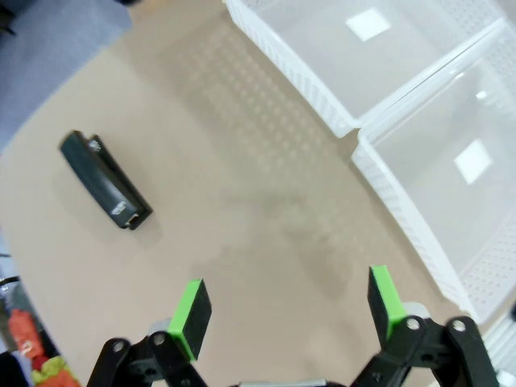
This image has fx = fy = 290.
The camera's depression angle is 84°.
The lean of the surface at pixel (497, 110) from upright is 89°.
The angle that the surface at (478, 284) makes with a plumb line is 7°.
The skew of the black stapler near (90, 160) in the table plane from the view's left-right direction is 48°.
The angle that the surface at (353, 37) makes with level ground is 0°.
